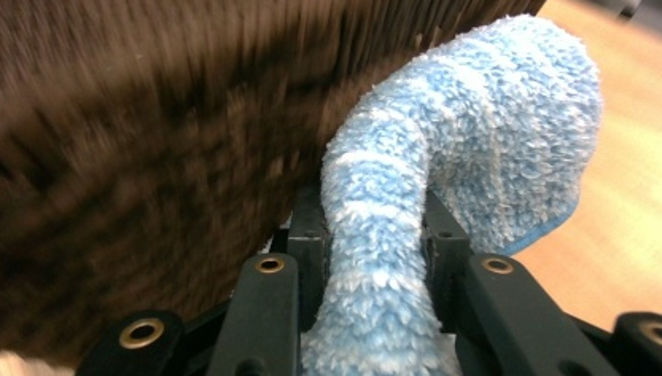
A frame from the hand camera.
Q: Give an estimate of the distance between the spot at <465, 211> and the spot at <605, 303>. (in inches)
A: 4.5
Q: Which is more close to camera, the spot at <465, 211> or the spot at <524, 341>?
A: spot at <524, 341>
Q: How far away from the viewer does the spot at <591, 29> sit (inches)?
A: 12.0
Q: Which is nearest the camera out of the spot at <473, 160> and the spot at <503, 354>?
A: spot at <503, 354>
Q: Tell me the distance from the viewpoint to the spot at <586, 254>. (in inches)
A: 7.1
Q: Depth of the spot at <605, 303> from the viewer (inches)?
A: 6.6
